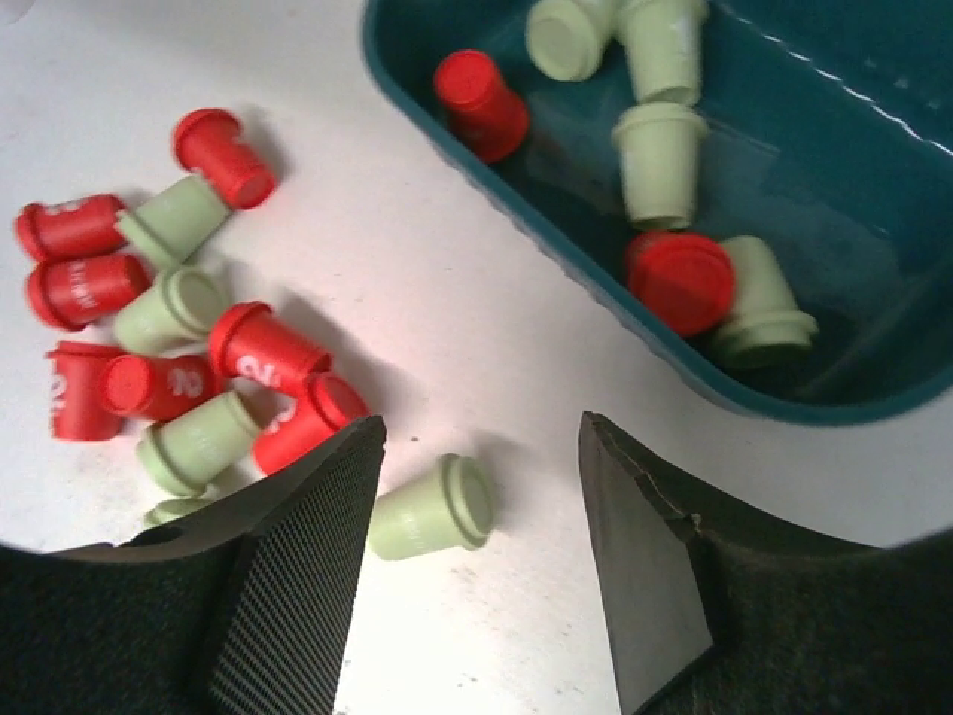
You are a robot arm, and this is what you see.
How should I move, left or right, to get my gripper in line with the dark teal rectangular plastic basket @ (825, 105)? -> right
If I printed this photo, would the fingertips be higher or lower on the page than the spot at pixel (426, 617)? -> higher
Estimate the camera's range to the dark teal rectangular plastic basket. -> around 24.2 cm
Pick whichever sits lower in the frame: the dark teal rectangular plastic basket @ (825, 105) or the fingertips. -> the fingertips
